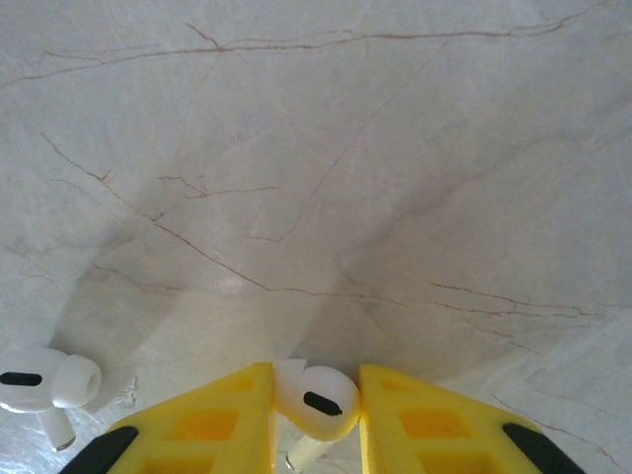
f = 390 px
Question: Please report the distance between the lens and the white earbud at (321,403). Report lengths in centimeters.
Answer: Its depth is about 8.5 centimeters.

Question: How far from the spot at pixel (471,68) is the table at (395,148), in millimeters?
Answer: About 19 millimeters.

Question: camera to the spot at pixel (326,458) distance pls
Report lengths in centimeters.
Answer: 10.2 centimeters.

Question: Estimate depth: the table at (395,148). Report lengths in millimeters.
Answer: Roughly 75 millimeters from the viewpoint.

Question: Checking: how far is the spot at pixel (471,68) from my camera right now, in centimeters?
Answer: Roughly 6.9 centimeters.

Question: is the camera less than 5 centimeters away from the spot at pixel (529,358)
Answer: No

